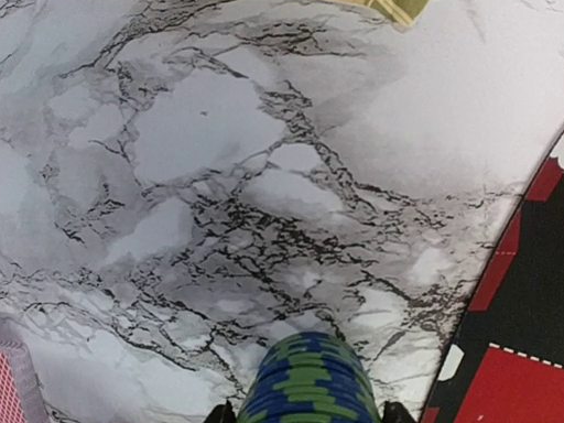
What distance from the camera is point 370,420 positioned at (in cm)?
7.4

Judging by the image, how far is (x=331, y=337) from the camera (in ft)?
0.415

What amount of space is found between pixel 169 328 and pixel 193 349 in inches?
0.49

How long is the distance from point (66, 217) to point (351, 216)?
0.378 ft

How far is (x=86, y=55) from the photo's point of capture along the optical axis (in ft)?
0.448

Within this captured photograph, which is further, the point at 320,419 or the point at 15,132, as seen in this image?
the point at 15,132

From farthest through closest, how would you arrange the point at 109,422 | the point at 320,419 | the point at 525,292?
the point at 109,422
the point at 525,292
the point at 320,419

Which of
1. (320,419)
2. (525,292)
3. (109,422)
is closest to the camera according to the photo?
(320,419)

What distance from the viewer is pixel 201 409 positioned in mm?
135

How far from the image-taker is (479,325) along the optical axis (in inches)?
4.80

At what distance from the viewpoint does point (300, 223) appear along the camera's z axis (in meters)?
0.130

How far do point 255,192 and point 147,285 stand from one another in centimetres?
5.6

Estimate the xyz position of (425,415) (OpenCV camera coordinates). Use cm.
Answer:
(5.6, 8.1, 12.5)

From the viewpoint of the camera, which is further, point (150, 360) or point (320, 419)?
point (150, 360)

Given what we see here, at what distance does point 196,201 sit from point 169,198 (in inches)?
0.43

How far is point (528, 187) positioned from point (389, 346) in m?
0.081

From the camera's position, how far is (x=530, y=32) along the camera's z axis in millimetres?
119

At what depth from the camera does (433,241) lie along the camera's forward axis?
12.5 cm

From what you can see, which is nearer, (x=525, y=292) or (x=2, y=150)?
(x=525, y=292)

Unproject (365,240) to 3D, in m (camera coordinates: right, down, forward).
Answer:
(0.029, 0.010, 0.128)

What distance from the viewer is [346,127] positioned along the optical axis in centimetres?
12.8

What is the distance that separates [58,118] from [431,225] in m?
0.157

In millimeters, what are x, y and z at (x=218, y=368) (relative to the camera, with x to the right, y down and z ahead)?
(-25, 60, 134)
